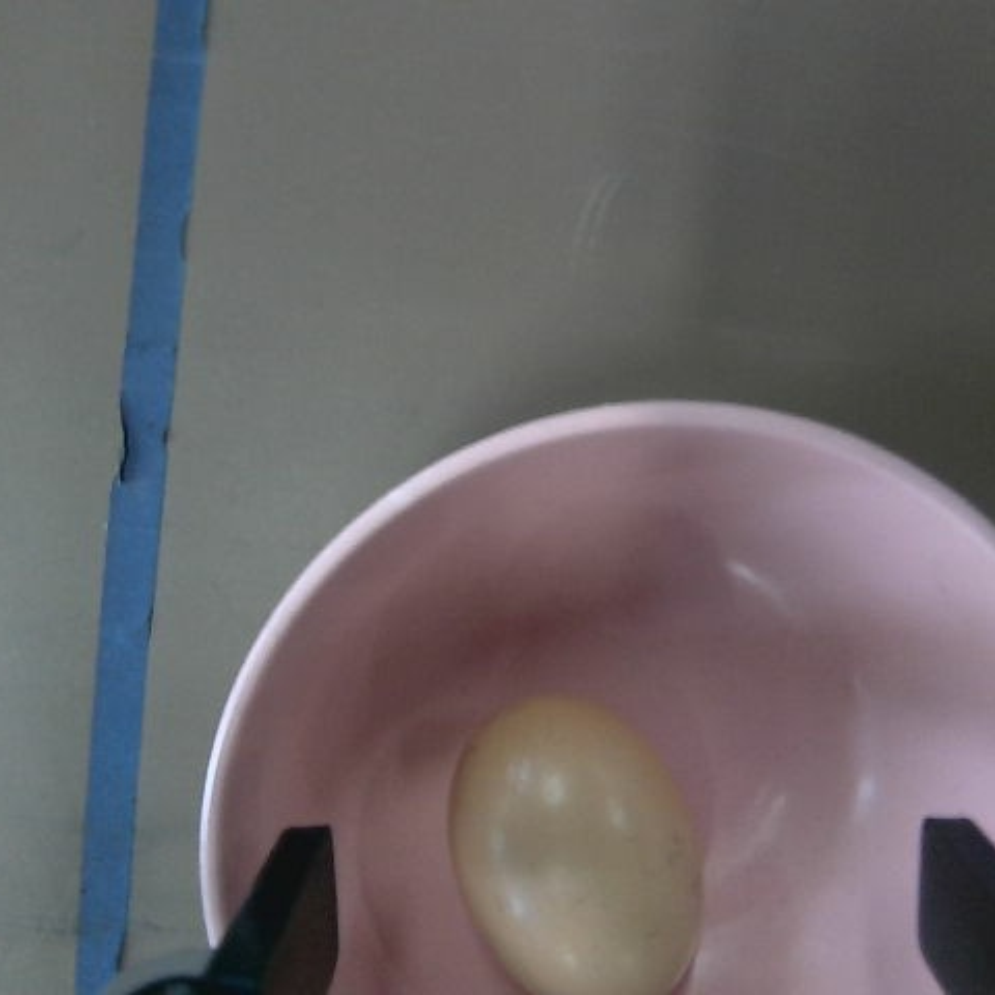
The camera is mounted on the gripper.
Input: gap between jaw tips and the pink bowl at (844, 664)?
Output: 5.6 cm
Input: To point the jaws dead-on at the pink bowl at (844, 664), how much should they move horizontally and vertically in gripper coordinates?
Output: 4.4 cm to the right, 2.4 cm up
